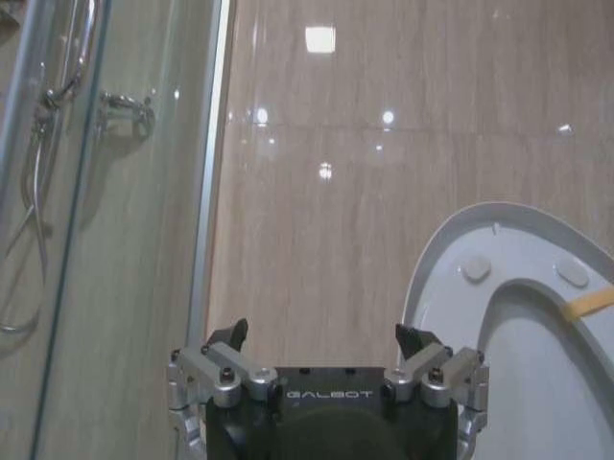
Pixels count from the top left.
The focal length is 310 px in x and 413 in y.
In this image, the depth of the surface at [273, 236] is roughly 70cm.
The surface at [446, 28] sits 76cm from the camera.
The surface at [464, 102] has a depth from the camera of 74cm.
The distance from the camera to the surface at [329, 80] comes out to 77cm.
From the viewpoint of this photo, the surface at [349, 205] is 71cm away.
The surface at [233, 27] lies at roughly 81cm from the camera.
